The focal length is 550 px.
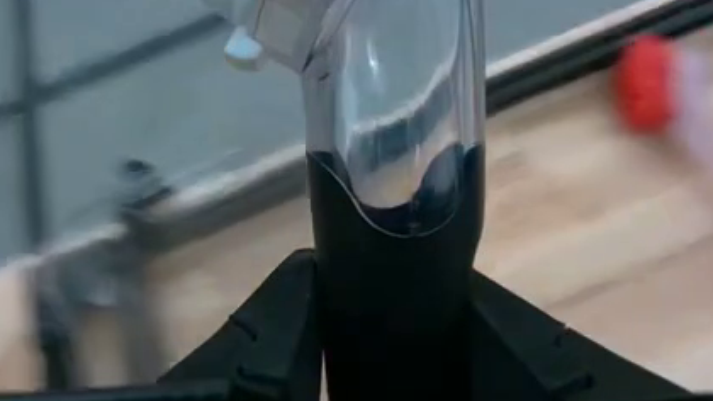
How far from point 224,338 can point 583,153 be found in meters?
0.393

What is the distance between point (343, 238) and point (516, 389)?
32mm

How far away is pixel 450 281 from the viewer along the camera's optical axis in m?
0.085

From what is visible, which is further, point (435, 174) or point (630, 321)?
point (630, 321)

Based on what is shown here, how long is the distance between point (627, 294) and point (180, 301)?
0.305 m

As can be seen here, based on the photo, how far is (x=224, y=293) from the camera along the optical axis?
397 mm

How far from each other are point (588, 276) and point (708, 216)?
94mm

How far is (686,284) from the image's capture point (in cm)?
36.0

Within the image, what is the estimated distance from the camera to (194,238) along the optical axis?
421 millimetres

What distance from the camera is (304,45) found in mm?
86

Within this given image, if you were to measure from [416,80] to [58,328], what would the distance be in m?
0.397

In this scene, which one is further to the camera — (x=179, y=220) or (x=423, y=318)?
(x=179, y=220)

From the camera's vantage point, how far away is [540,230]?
39.1cm

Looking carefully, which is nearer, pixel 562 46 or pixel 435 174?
pixel 435 174

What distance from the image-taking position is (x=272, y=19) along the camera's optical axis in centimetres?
8.6

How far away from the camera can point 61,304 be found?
0.400 m

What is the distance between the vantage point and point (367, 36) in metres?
0.083

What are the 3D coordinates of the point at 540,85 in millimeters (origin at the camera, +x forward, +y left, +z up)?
(442, -147, 92)

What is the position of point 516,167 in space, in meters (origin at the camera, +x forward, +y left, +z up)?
(0.416, -0.120, 0.025)

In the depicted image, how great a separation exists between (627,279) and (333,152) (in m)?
0.340

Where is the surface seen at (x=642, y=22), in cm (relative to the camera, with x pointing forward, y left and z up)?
(44.4, -23.0, 14.3)
